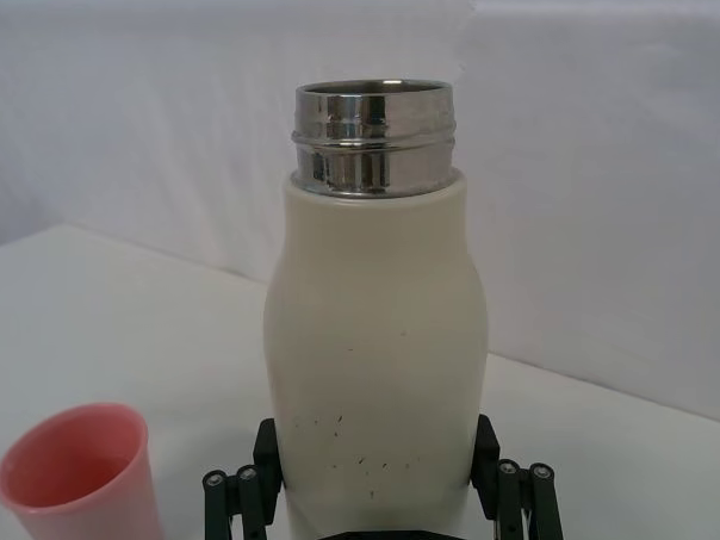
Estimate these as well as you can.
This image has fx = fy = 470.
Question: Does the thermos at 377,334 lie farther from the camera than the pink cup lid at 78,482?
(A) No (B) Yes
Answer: A

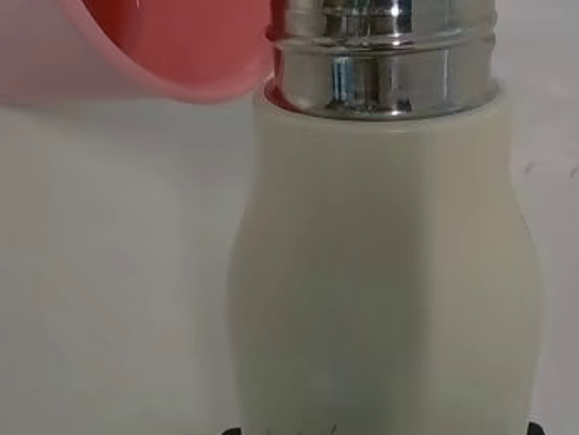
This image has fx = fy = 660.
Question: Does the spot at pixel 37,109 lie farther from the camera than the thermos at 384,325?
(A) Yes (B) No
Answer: A

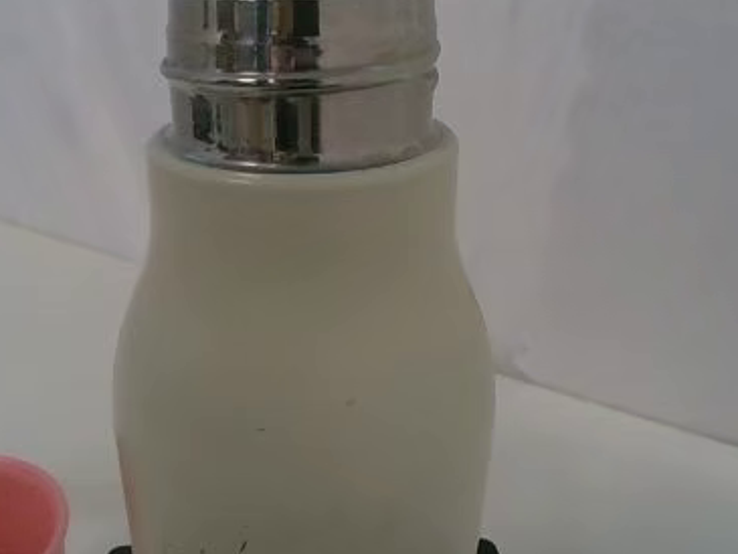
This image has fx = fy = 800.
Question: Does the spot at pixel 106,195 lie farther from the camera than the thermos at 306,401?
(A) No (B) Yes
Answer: B

